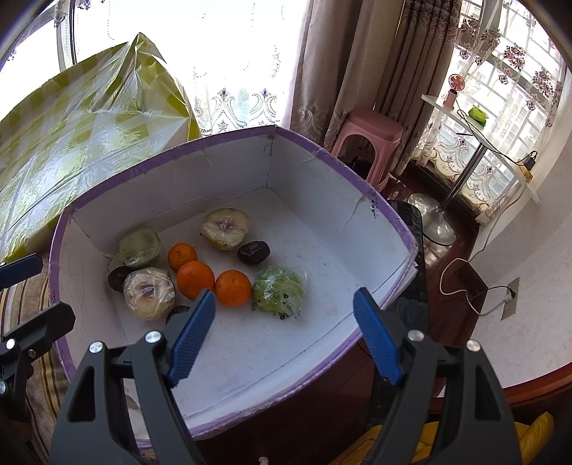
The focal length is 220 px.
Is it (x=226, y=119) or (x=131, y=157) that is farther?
(x=226, y=119)

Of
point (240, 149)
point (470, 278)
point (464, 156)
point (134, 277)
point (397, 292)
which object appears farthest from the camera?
point (464, 156)

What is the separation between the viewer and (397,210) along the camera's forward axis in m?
1.194

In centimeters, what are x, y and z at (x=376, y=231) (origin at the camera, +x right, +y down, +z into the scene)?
(10.0, -0.4, 22.6)

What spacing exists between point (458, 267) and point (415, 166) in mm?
793

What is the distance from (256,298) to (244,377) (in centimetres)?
9.0

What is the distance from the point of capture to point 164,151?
0.215m

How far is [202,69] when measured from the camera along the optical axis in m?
0.644

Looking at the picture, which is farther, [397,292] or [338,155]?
[338,155]

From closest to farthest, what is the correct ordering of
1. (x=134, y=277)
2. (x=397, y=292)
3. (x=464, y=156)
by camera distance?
(x=397, y=292) < (x=134, y=277) < (x=464, y=156)

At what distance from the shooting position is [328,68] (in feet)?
2.403

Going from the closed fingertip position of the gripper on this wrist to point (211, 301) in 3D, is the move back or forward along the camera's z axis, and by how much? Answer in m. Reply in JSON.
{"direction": "back", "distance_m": 0.021}

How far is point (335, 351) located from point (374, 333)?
54 millimetres

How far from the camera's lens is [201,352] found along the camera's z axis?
0.667 ft

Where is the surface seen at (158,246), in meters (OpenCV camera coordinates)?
(-0.153, 0.013, 0.237)

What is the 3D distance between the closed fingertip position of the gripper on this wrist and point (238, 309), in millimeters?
132

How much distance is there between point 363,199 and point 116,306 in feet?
1.072

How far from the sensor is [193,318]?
86mm

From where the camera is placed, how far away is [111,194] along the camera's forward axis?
7.58 inches

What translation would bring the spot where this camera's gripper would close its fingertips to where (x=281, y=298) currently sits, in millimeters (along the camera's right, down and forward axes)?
(-5, 28, 93)

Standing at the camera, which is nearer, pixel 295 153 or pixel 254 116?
pixel 295 153

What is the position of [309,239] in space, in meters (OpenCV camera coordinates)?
(0.034, 0.005, 0.308)

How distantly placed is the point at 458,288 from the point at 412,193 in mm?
743

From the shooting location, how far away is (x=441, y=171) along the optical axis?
1.313m

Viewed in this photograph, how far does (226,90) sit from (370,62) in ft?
2.366

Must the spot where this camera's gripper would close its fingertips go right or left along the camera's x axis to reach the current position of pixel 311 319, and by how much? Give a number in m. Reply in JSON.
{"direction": "right", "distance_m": 0.030}

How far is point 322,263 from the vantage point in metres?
0.288
